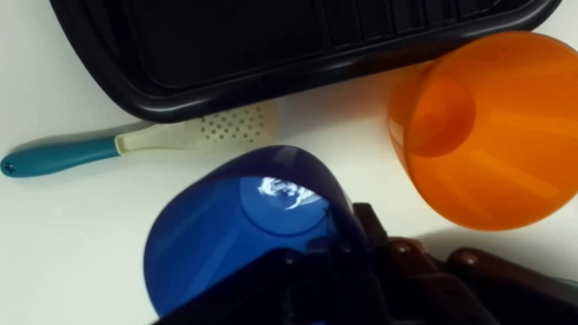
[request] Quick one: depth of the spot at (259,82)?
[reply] About 201 mm.
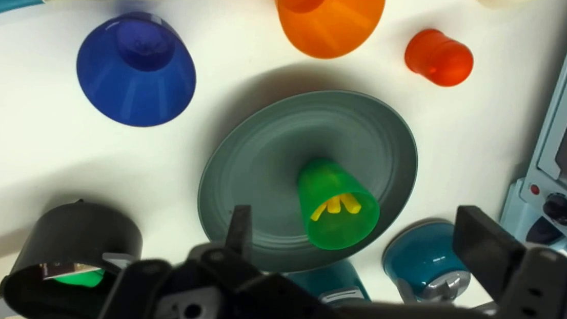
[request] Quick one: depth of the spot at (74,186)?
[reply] About 385 mm.
